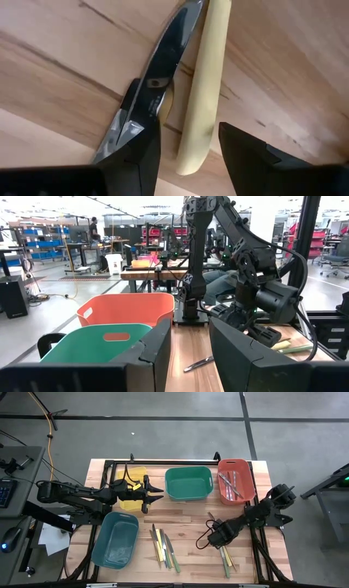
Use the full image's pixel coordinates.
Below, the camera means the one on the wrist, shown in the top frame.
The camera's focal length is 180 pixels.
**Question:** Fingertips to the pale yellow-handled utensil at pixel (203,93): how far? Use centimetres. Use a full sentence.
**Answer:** The distance from the fingertips to the pale yellow-handled utensil at pixel (203,93) is 2.3 cm.

